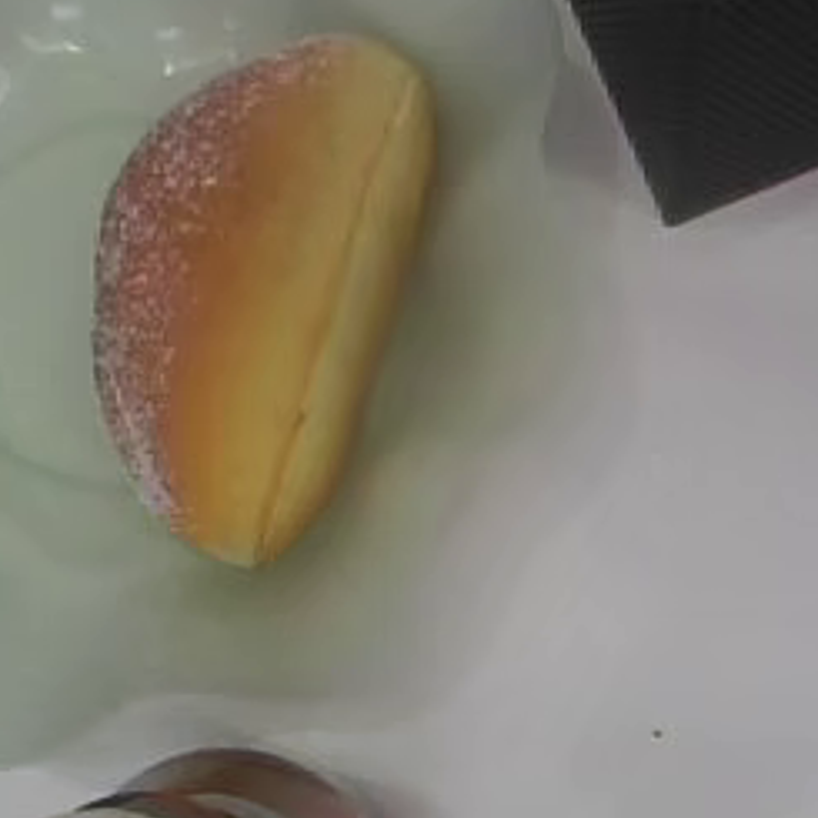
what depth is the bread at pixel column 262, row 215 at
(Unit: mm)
327
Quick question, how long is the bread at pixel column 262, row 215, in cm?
10.7
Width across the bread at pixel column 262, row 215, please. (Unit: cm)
6.2
